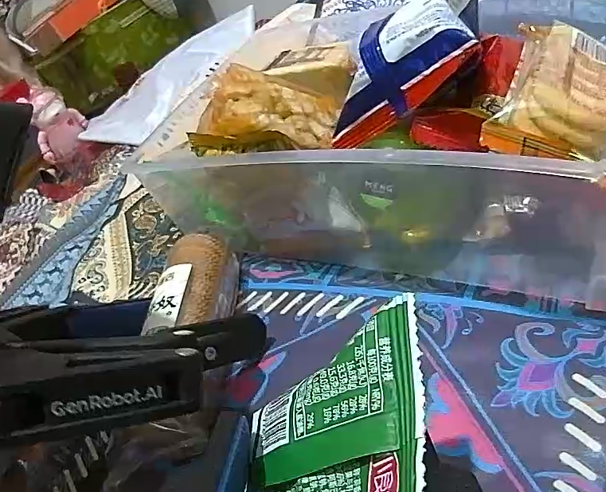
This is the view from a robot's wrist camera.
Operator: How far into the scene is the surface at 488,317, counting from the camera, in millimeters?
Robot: The camera is 184 millimeters from the surface at 488,317.
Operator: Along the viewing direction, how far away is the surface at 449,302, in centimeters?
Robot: It's about 19.7 centimeters away.
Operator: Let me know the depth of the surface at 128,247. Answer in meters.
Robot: I'd estimate 0.354 meters.
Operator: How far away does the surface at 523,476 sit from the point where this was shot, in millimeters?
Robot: Roughly 130 millimeters from the viewpoint.
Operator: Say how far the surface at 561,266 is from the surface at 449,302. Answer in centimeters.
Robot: Estimated: 5.0 centimeters.
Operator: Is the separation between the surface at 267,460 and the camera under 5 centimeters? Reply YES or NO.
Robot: NO
